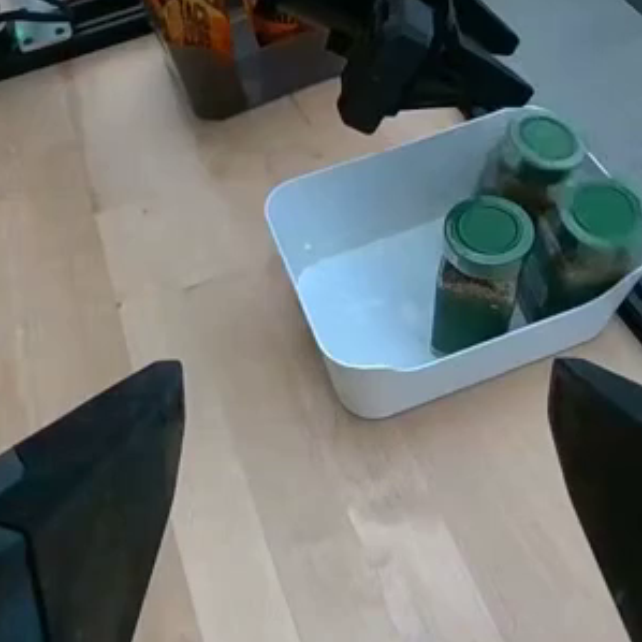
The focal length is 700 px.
Carrying the green-lidded jar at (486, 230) to the lid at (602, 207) means a horizontal move to the right in the frame.
The green-lidded jar at (486, 230) reaches the white tray at (353, 217) after moving, by the camera's directions, 0.06 metres to the left, 0.01 metres up and 0.11 metres forward.
